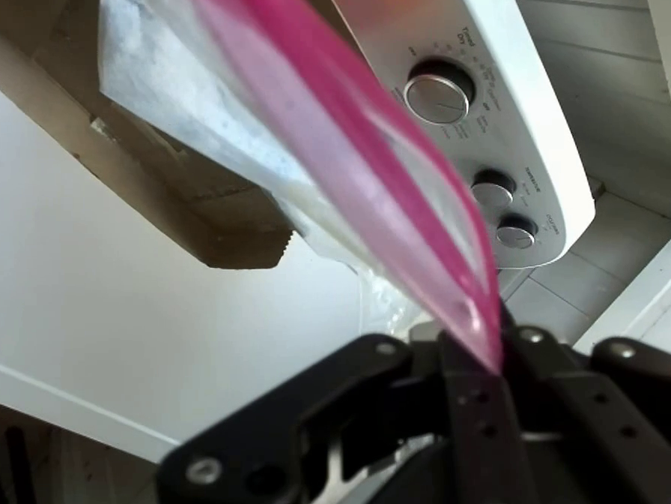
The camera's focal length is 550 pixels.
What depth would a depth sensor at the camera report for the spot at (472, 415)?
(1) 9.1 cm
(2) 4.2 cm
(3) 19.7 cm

1

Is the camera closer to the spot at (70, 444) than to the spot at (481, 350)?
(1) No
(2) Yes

1

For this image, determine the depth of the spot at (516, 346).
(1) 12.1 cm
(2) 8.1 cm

1

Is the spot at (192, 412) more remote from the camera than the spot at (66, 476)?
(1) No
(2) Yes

1

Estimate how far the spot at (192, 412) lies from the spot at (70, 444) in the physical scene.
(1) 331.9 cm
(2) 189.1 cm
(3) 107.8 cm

3

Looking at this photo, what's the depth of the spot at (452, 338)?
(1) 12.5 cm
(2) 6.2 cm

1

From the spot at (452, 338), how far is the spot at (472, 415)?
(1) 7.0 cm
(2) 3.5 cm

2

